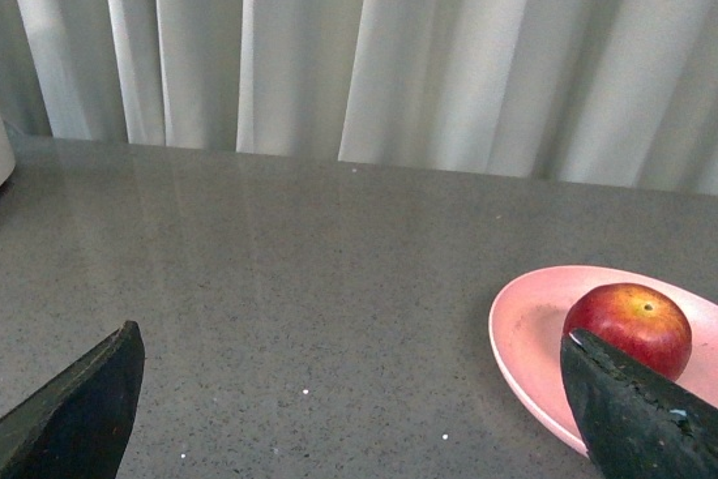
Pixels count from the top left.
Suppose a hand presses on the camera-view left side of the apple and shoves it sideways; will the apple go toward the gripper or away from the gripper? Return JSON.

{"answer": "away from the gripper"}

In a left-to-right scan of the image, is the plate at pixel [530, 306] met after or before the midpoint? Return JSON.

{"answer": "after"}

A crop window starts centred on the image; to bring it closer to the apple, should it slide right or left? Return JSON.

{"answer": "right"}

